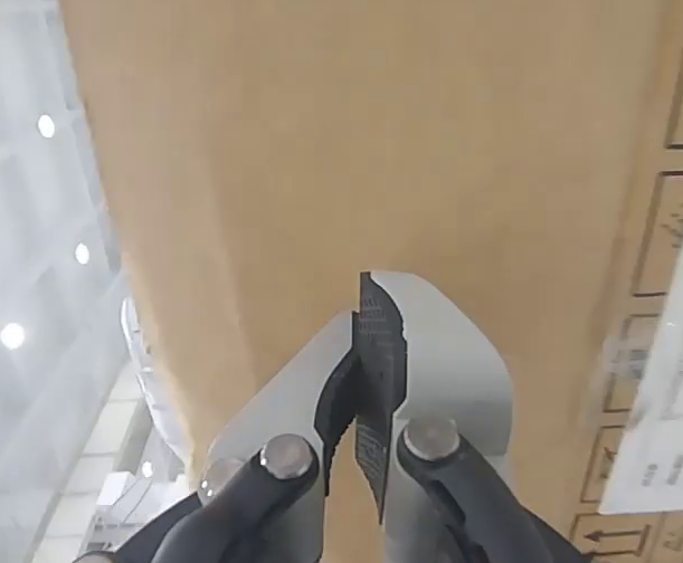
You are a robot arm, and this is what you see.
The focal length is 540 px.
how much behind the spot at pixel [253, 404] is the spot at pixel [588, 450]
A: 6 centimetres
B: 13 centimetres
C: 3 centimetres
A
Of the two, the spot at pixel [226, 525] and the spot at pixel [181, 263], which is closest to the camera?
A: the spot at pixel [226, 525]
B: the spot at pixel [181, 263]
A
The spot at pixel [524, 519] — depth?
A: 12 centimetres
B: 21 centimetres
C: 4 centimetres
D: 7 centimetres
D
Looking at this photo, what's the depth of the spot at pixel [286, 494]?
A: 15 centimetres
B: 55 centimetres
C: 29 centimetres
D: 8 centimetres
D
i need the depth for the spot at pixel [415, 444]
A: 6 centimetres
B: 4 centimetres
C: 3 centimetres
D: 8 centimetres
D
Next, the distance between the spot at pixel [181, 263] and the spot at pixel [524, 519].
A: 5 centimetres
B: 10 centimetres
B
